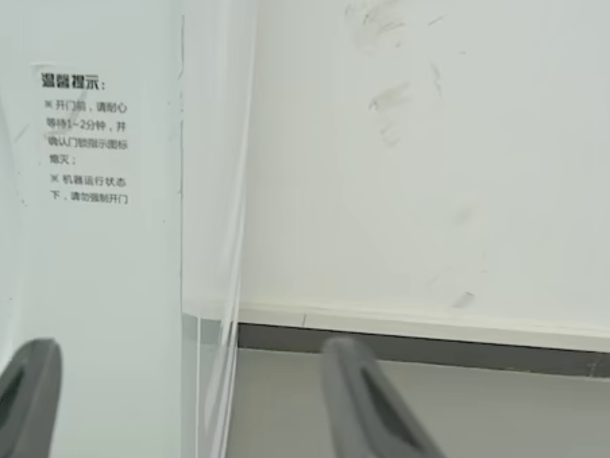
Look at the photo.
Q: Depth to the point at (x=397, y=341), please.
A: Estimated at 96.0cm.
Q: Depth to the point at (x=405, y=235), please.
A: Estimated at 89.7cm.
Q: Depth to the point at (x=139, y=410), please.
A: Estimated at 28.3cm.
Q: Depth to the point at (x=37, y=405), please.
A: Estimated at 8.9cm.
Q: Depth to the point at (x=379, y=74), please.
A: Estimated at 82.0cm.
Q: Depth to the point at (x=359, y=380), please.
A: Estimated at 10.0cm.
